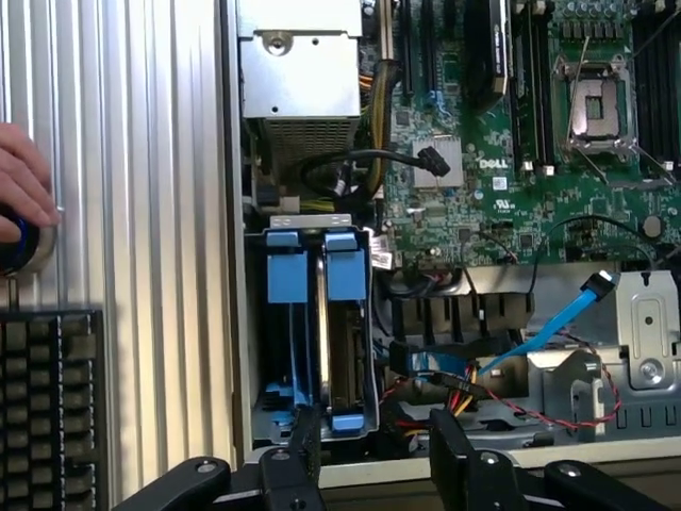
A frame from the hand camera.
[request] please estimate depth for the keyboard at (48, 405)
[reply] The depth of the keyboard at (48, 405) is 33.3 centimetres.
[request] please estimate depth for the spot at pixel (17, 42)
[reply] The depth of the spot at pixel (17, 42) is 37.5 centimetres.
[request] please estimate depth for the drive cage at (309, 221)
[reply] The depth of the drive cage at (309, 221) is 23.0 centimetres.
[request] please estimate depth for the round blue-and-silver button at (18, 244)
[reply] The depth of the round blue-and-silver button at (18, 244) is 33.9 centimetres.
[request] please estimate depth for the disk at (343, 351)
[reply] The depth of the disk at (343, 351) is 23.5 centimetres.
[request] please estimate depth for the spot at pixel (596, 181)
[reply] The depth of the spot at pixel (596, 181) is 39.2 centimetres.
